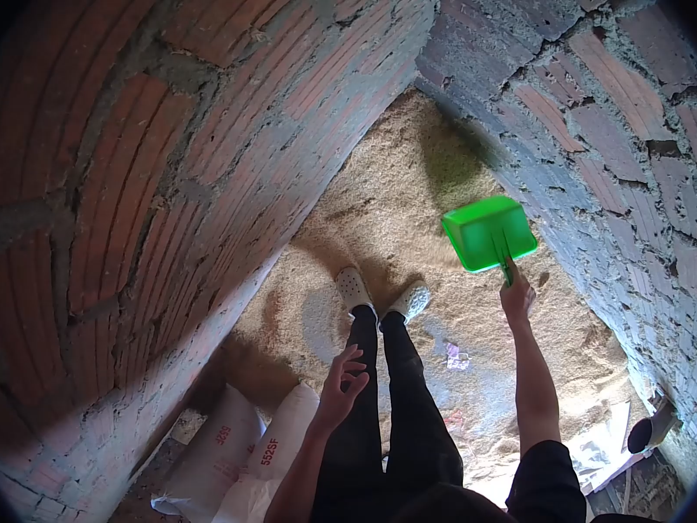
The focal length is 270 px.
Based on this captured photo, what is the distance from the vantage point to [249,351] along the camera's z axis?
1358mm

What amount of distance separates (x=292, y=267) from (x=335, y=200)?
1.330ft

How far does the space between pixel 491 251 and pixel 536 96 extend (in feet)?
1.36

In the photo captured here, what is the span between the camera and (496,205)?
0.63 meters

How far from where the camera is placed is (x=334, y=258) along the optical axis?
3.620 ft

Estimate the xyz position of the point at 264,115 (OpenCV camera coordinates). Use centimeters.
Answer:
(-7.5, -13.2, 20.7)

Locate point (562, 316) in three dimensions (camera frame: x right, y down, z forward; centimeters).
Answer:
(116.4, 29.2, 108.3)

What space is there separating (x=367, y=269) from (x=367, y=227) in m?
0.25

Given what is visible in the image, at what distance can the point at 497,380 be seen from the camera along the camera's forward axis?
125.5 centimetres

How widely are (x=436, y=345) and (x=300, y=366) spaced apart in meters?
0.71

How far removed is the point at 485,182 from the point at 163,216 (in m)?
0.95

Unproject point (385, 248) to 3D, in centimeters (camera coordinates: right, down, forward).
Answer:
(14.7, -5.1, 104.9)

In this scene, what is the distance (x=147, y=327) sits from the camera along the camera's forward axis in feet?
0.85

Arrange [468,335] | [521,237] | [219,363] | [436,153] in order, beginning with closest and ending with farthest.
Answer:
[521,237]
[436,153]
[468,335]
[219,363]

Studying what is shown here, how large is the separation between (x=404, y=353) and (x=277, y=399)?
966 mm

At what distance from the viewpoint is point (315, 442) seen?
0.40 metres

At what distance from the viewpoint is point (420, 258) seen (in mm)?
1050

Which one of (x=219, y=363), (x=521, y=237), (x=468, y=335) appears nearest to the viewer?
(x=521, y=237)

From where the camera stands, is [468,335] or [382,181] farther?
[468,335]

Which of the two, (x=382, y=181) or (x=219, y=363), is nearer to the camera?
(x=382, y=181)

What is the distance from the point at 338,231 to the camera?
38.63 inches

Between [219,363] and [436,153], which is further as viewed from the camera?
[219,363]

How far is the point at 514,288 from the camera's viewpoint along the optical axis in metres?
0.55
